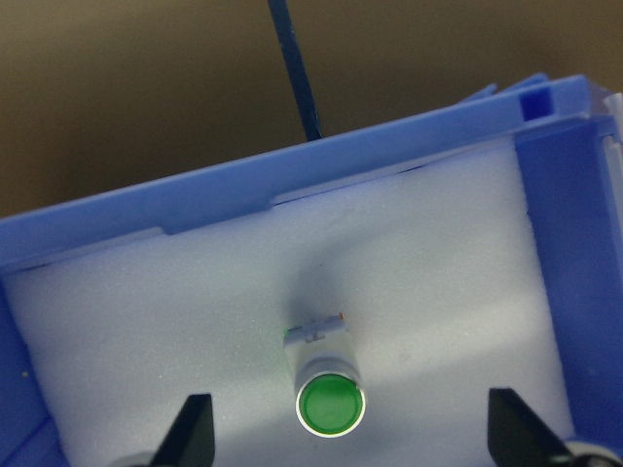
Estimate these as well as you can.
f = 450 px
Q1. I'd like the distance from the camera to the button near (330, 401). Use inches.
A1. 8.4 inches

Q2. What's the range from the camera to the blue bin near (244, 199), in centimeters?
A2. 13.3 centimeters

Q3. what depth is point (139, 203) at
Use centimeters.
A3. 13.0 centimeters

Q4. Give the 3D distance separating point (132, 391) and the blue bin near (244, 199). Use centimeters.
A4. 18.0 centimeters

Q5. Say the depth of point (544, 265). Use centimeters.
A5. 27.8 centimeters

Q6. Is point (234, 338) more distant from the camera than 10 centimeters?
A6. yes

